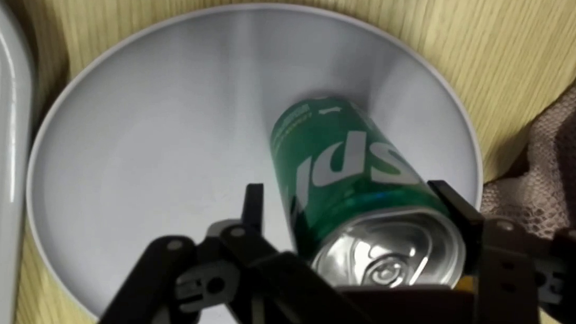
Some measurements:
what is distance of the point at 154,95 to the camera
19.5 cm
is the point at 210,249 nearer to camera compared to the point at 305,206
yes
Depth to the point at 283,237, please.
25.3 cm
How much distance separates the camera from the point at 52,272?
23.0 cm
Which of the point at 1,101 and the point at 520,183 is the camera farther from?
the point at 520,183
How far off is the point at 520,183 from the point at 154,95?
21.4 cm
